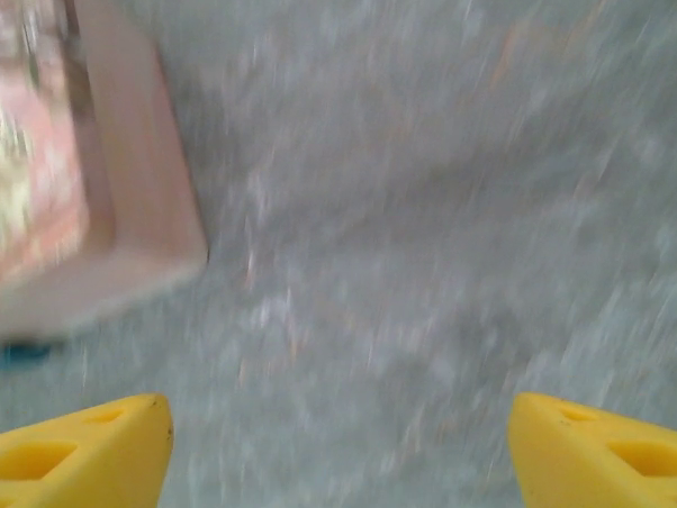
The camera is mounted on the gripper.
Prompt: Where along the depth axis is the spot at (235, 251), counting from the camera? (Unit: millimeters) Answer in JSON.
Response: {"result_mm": 242}

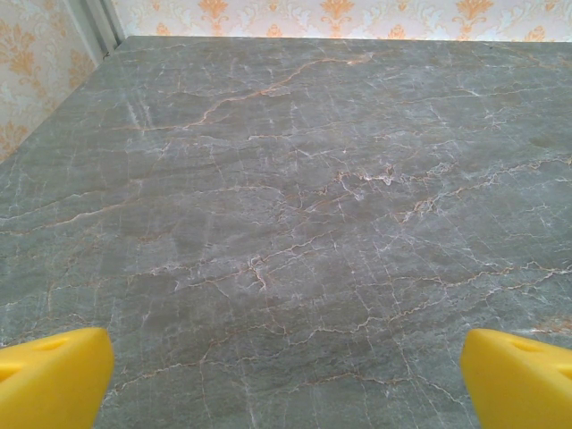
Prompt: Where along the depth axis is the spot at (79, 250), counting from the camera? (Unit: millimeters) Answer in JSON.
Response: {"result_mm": 216}

